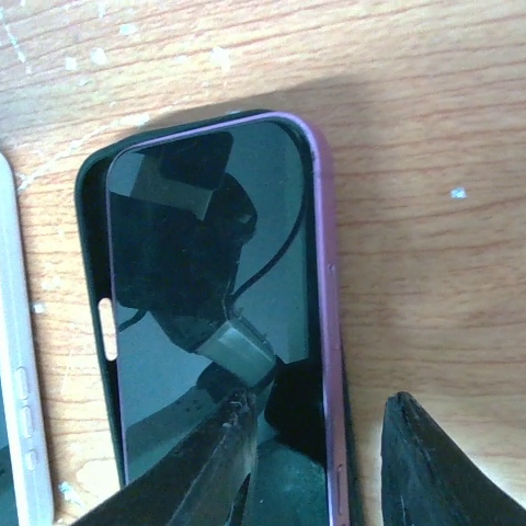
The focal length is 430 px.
Which way should the camera pan to bring the glossy case at (8, 298) to the centre of the view, right or left? Format: JSON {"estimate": "left"}
If the robot was trying to centre the black phone case at (91, 208), did its aim overshoot to the right? Format: JSON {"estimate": "yes"}
